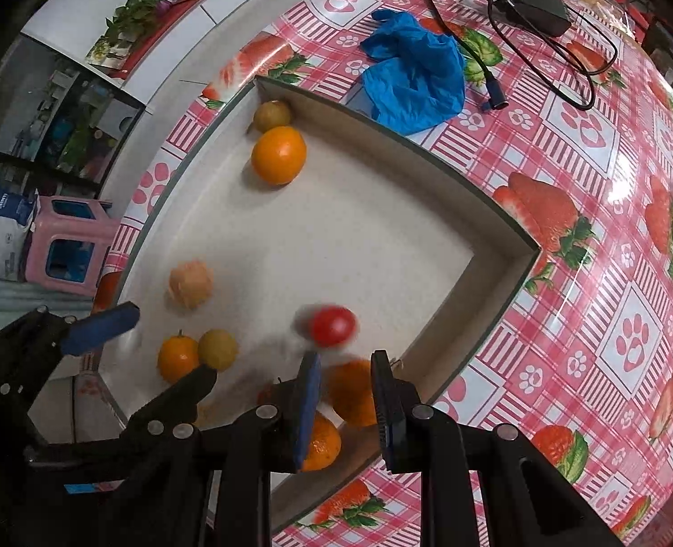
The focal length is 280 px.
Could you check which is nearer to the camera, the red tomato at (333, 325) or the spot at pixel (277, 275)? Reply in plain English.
The red tomato at (333, 325) is nearer.
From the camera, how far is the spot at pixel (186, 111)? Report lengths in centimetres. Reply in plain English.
Roughly 16.2 centimeters.
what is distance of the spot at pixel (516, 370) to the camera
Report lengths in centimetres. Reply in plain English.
It's 13.5 centimeters away.
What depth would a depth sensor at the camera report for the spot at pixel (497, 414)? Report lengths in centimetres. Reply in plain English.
Somewhere near 13.5 centimeters.
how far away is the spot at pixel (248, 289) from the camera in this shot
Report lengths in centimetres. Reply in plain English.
I'd estimate 17.4 centimeters.
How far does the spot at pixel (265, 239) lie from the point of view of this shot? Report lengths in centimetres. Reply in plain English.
The spot at pixel (265, 239) sits about 17.4 centimeters away.
